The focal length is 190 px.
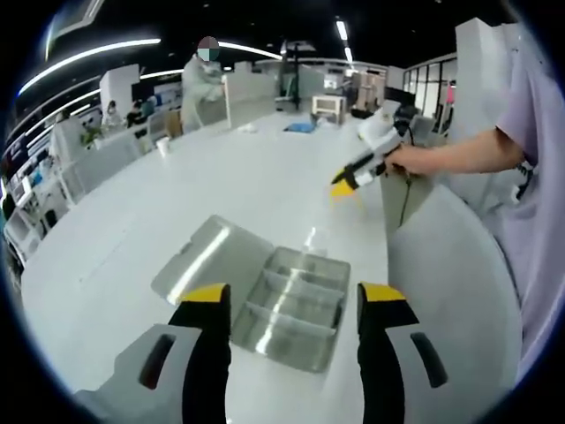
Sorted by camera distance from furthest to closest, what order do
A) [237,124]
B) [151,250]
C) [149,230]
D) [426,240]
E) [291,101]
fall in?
[291,101], [237,124], [149,230], [151,250], [426,240]

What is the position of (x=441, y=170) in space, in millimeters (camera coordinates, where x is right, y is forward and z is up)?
(296, 271, 67)

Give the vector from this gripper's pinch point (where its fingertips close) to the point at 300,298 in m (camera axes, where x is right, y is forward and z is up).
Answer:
(0.018, 0.111, -0.079)

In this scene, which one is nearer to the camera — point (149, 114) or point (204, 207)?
point (204, 207)

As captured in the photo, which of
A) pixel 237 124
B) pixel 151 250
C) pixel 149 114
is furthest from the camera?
pixel 149 114

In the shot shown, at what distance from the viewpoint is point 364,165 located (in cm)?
35.0

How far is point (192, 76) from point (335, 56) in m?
4.737

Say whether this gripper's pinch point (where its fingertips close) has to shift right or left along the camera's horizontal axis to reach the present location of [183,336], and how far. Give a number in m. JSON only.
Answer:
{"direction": "left", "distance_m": 0.040}

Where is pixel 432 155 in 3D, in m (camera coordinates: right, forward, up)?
(0.272, 0.272, 0.094)

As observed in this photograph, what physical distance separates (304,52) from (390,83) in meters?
2.788

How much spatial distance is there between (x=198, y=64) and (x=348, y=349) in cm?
181.9

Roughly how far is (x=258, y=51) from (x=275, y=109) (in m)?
3.901

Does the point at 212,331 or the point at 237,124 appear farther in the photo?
the point at 237,124

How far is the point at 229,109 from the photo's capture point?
983 millimetres

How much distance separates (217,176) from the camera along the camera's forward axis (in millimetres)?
574

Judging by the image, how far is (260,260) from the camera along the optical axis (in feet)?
0.880

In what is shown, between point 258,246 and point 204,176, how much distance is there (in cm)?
41.0

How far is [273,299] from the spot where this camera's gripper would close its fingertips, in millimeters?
142

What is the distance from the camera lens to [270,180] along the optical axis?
1.780 feet

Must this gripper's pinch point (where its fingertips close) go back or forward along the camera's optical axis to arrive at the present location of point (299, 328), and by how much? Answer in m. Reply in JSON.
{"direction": "forward", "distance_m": 0.069}

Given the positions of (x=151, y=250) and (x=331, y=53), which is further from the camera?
(x=331, y=53)

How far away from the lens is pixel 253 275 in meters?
0.247

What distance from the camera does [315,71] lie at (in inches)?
164.03

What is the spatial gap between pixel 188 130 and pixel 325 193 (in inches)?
57.12

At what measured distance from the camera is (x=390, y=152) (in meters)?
0.314

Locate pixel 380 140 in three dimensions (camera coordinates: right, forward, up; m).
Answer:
(0.167, 0.300, 0.118)

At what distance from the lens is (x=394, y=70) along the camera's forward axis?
399.5 centimetres
